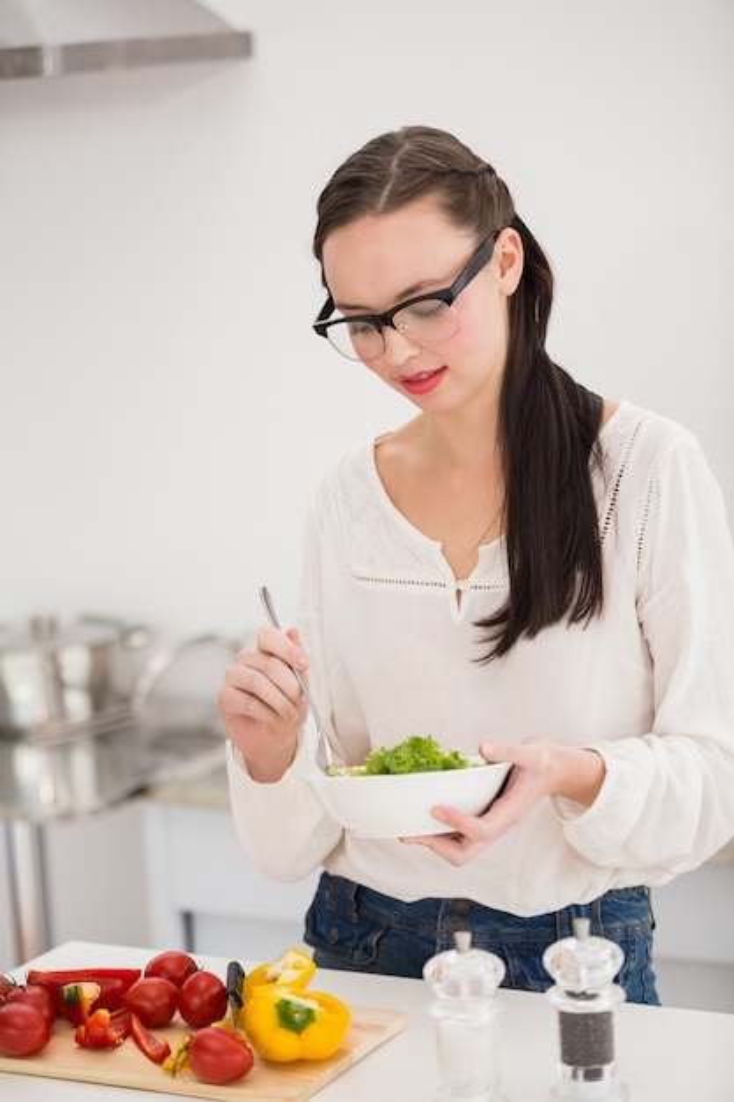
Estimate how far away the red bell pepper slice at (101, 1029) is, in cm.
199.2
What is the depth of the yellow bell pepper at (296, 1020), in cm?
194.0
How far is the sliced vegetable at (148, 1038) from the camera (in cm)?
197.8
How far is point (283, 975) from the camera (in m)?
2.02
